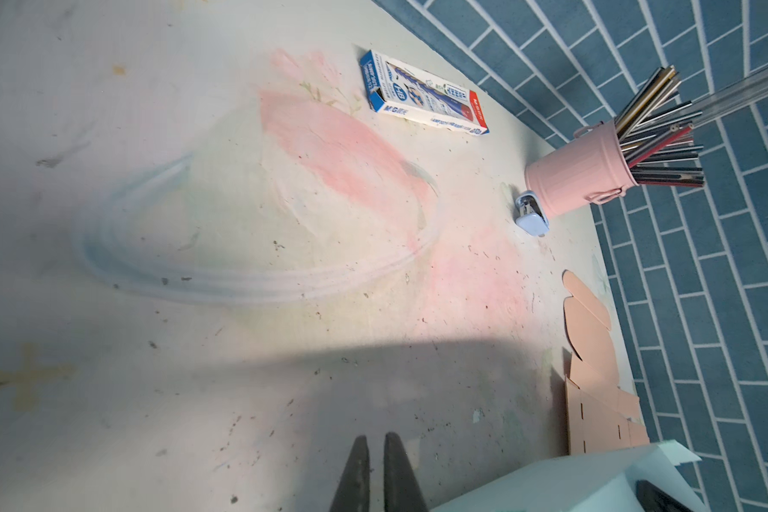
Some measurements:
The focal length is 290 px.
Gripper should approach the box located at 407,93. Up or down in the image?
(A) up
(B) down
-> (A) up
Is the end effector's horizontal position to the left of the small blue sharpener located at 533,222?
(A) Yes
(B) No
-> (A) Yes
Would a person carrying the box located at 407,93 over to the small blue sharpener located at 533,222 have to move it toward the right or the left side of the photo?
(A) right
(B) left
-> (A) right
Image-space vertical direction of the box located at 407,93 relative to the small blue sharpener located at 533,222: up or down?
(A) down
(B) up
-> (B) up
